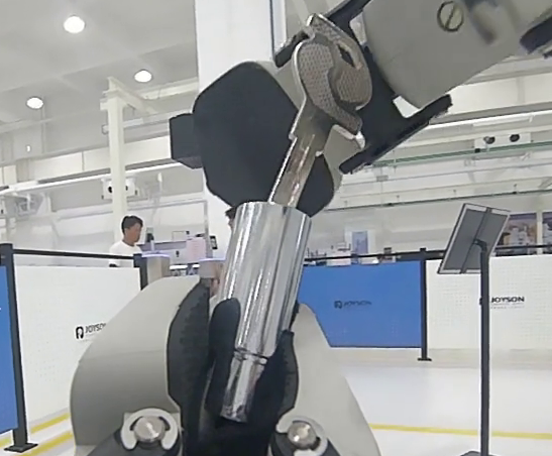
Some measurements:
* **est. distance the chrome cylinder lock at (256, 305) to the silver key at (328, 81):** 0.09 m.
* **depth to the spot at (65, 206):** 5.80 m.
* **Distance (the spot at (243, 367), the spot at (65, 206)):** 6.26 m.
* **Euclidean the spot at (336, 323)–the spot at (413, 402):** 1.97 m.
* **the silver key at (328, 81) camera depth:** 0.17 m.
* **distance camera to the spot at (432, 427):** 2.90 m.
* **depth of the chrome cylinder lock at (256, 305):** 0.12 m.
* **front-most of the spot at (458, 291), the spot at (413, 402):** The spot at (413, 402).
